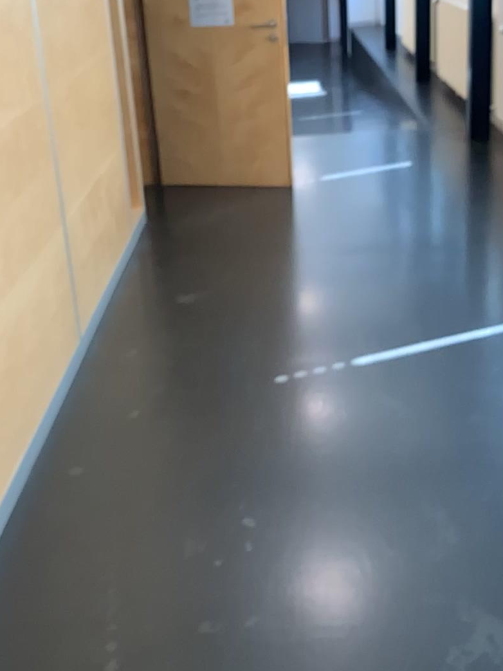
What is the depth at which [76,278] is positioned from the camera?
4448 mm

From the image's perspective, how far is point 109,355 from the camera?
14.0 feet

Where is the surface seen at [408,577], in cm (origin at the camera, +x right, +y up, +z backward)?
(41, -62, -269)

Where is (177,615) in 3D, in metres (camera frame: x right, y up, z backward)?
(-0.19, -0.70, -2.60)

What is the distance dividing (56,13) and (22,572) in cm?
246

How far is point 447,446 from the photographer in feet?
11.0

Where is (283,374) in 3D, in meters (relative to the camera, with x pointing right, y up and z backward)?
(0.12, -0.15, -3.99)

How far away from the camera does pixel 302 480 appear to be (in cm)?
321

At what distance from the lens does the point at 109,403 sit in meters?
3.83

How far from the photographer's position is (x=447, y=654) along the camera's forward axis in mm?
2394

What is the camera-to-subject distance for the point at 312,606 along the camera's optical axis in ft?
8.54

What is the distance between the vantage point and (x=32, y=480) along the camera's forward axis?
3312 millimetres

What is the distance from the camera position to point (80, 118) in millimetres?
4744
